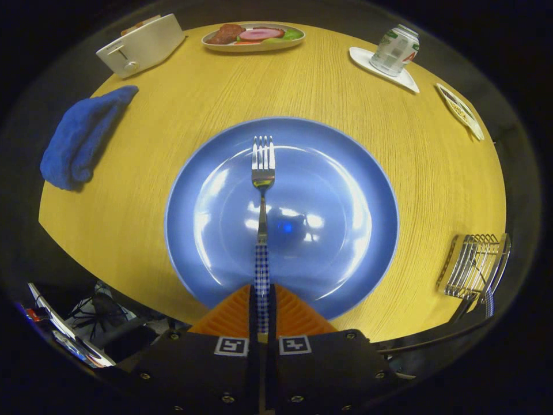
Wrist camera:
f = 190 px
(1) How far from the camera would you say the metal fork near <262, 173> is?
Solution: Around 0.165m
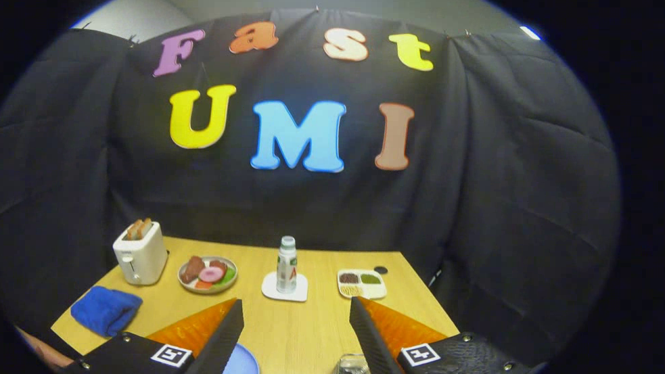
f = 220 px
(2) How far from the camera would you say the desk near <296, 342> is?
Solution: Around 0.323m
